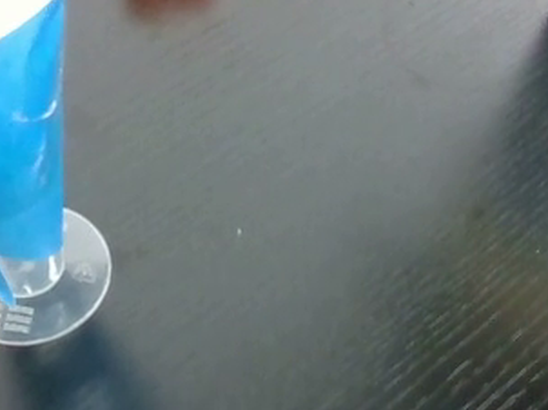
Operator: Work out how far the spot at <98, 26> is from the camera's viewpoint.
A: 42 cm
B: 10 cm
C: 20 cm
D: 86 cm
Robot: A: 42 cm
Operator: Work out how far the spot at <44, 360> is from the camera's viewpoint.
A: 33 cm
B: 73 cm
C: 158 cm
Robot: A: 33 cm
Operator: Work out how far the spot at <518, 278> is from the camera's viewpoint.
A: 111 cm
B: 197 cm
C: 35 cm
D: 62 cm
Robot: C: 35 cm
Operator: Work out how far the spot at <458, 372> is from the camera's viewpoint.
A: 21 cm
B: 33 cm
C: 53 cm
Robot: B: 33 cm
